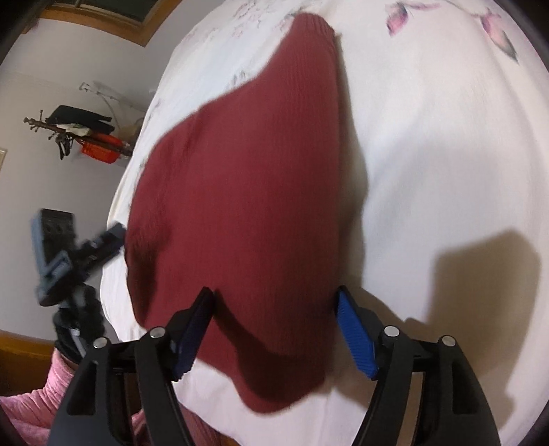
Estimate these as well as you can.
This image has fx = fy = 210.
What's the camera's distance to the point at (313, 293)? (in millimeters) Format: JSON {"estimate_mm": 117}
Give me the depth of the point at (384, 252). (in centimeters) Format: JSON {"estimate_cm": 11.9}
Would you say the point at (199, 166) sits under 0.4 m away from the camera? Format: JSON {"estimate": true}
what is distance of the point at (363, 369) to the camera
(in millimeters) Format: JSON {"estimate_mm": 67}
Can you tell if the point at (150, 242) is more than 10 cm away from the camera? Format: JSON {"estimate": true}
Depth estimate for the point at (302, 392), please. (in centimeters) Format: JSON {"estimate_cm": 11.5}
